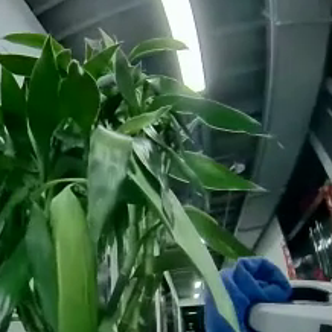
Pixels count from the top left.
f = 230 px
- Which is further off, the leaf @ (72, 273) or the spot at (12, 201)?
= spot at (12, 201)
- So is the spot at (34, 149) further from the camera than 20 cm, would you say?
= Yes
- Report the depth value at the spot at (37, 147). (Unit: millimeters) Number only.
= 356
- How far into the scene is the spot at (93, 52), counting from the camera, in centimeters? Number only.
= 41.0
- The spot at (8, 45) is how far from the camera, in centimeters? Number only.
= 106.6
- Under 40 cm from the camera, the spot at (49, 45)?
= Yes
